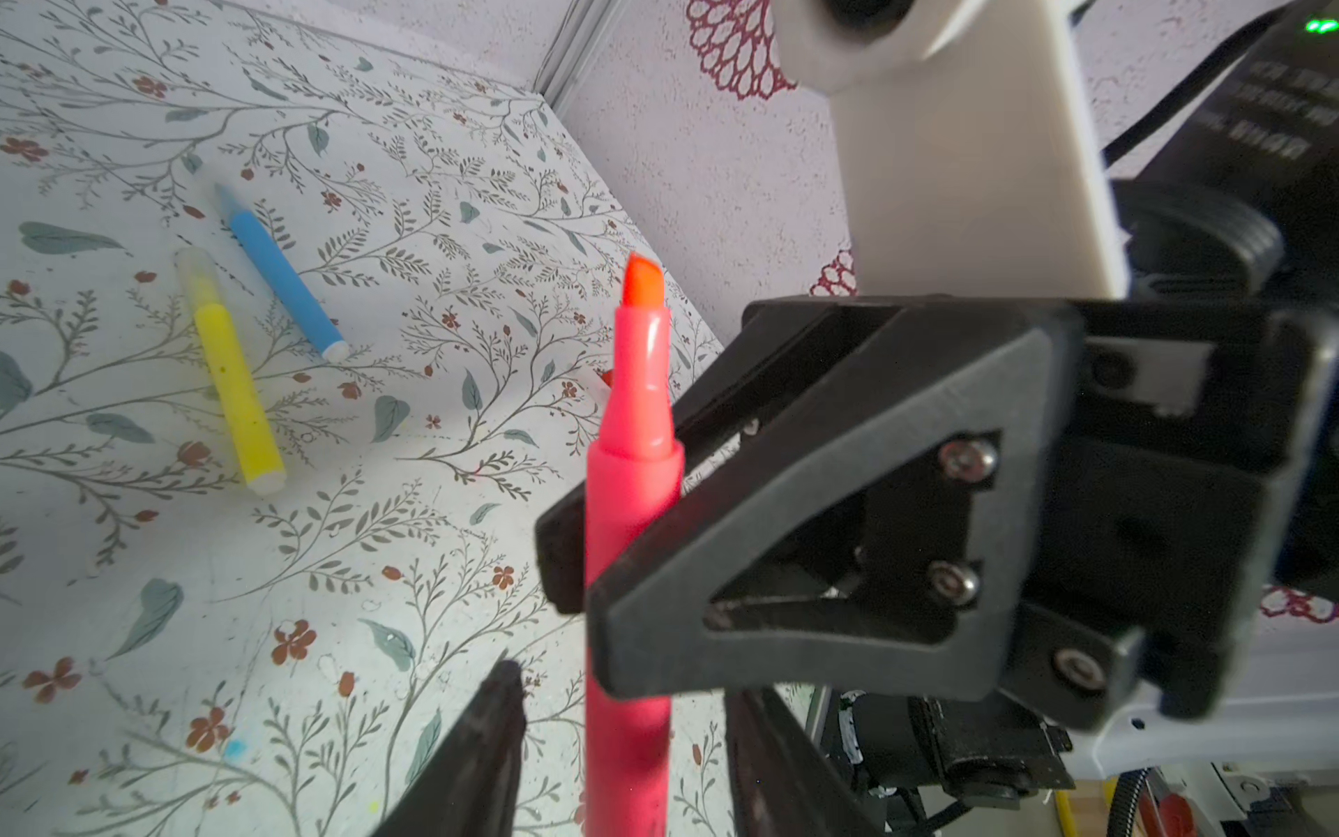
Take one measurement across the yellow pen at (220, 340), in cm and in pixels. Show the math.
Actual size ≈ 13.7 cm
Endpoints: (190, 247), (271, 493)
Size in the image = √((271 − 190)² + (493 − 247)²) = 259 px
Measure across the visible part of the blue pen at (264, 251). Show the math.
Actual size ≈ 14.1 cm
Endpoints: (202, 165), (342, 361)
Size in the image = √((342 − 202)² + (361 − 165)²) = 241 px
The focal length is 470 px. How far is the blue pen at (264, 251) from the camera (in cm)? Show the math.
Distance from the camera = focal length × actual size ÷ size in the image = 470 × 14.1 ÷ 241 = 27.5 cm
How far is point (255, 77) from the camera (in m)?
0.352
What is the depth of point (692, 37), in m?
0.599
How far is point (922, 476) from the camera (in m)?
0.080
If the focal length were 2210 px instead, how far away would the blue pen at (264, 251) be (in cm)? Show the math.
Distance from the camera = focal length × actual size ÷ size in the image = 2210 × 14.1 ÷ 241 = 129.3 cm
